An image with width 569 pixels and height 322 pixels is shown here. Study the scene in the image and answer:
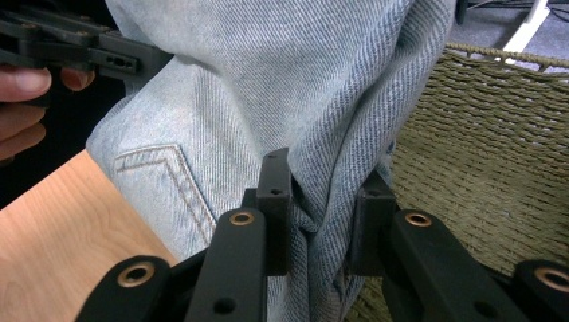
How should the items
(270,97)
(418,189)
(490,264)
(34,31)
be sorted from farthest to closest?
(418,189)
(490,264)
(34,31)
(270,97)

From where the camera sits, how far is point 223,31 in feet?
0.34

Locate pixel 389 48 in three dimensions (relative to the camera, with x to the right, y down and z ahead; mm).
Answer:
(28, -29, 76)

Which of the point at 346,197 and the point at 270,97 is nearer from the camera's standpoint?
the point at 346,197

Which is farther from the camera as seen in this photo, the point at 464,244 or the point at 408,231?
the point at 464,244

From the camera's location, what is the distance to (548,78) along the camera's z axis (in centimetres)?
23.1

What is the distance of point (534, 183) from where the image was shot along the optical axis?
278mm

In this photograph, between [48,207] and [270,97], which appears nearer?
[270,97]

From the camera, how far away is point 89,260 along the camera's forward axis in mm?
345

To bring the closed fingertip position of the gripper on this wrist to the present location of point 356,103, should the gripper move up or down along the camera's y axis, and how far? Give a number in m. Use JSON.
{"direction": "up", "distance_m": 0.022}

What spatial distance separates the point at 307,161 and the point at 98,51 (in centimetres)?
14.5

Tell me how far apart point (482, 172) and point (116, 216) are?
0.44 meters

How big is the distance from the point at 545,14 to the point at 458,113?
1582 millimetres

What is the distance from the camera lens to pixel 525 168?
0.29 m

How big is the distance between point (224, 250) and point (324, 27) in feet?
0.23

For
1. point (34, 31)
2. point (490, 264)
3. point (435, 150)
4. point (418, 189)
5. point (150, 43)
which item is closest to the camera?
point (34, 31)

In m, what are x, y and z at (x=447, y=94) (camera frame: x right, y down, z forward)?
(0.166, -0.067, 0.294)

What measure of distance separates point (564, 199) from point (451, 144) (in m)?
0.11

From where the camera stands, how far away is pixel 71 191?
1.424 feet

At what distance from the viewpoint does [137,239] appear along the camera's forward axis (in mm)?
349

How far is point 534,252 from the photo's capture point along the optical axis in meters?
0.24

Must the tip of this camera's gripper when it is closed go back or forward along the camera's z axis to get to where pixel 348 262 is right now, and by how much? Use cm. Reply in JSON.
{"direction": "back", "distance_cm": 2.6}

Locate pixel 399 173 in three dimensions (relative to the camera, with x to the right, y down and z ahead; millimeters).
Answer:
(126, 14, 318)

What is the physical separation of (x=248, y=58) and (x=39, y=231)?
459mm

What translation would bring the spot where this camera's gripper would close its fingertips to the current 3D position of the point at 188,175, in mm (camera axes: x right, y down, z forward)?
(-53, 0, 24)

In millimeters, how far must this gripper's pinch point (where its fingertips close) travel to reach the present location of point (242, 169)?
35

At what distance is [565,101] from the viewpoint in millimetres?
234
